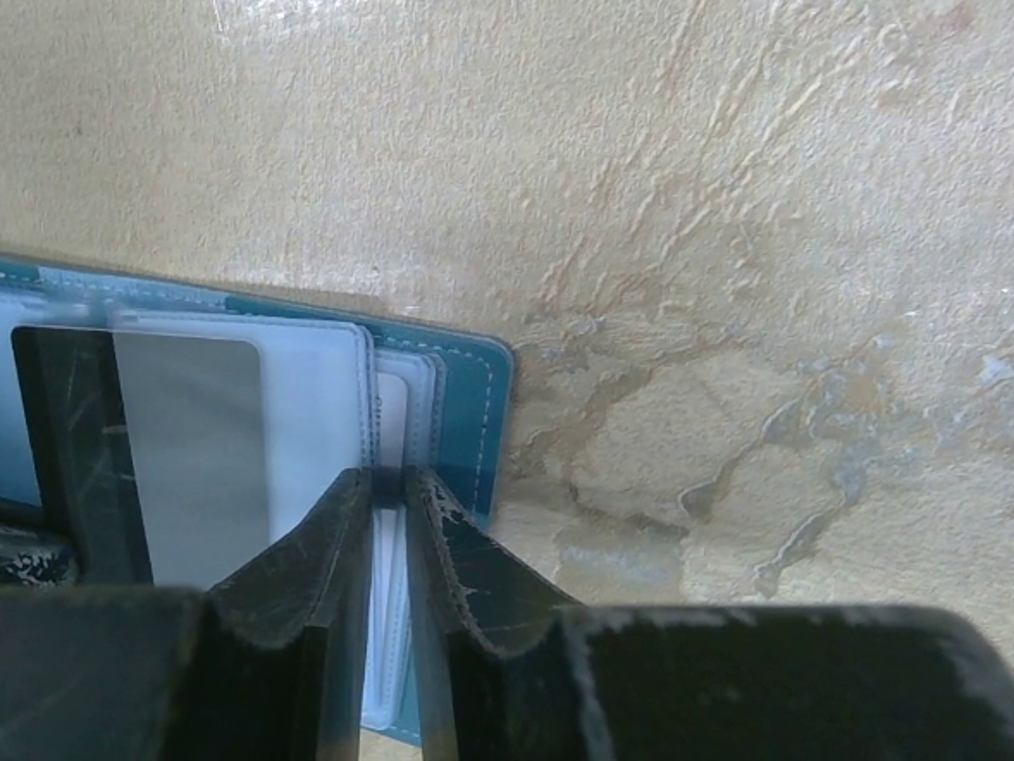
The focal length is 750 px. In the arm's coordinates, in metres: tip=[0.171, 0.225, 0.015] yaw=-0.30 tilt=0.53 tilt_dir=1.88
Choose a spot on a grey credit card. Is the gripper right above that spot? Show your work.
Grey credit card: at (188, 377)
Spot straight below the gripper: (403, 467)
Error right in the picture ≈ -0.042 m
Error up in the picture ≈ 0.018 m
Picture right, in the arm's axes = (cos(yaw), sin(yaw)) = (cos(-0.30), sin(-0.30)) = (0.955, -0.296)
Picture up, in the arm's axes = (-sin(yaw), cos(yaw)) = (0.296, 0.955)
Move = error right · picture right + error up · picture up = -0.042 · (0.955, -0.296) + 0.018 · (0.296, 0.955) = (-0.035, 0.030) m
Goal = tip + move = (0.171, 0.225) + (-0.035, 0.030) = (0.136, 0.255) m
Distance to move = √((-0.035)² + 0.030²) = 0.046 m
Lined up (within 0.02 m)? 0.046 ≥ 0.02, so no
